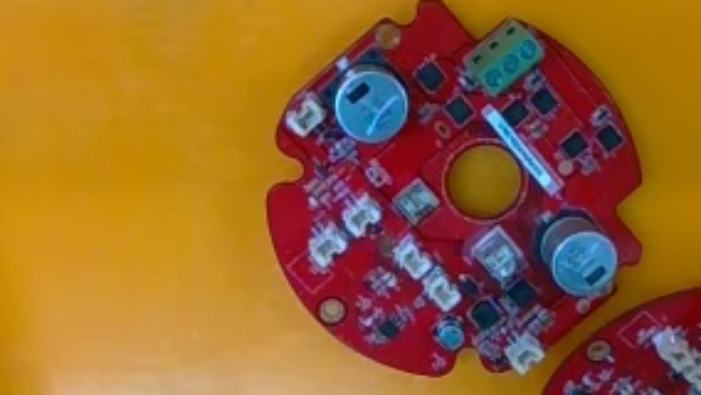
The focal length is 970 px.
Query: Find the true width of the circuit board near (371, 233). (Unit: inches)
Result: Measured across, the circuit board near (371, 233) comes to 4 in.
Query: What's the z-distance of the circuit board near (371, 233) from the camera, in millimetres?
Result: The circuit board near (371, 233) appears at a camera distance of 237 mm.
